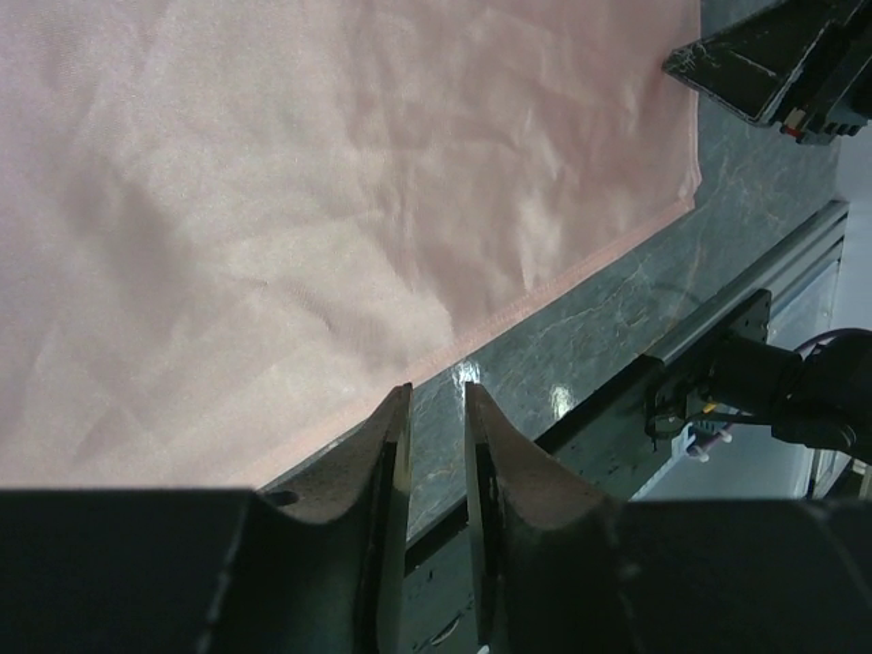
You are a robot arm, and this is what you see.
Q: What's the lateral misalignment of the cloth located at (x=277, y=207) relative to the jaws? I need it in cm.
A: About 6.3cm to the left.
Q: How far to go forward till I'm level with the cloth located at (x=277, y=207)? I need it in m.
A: 0.088m along the approach axis.
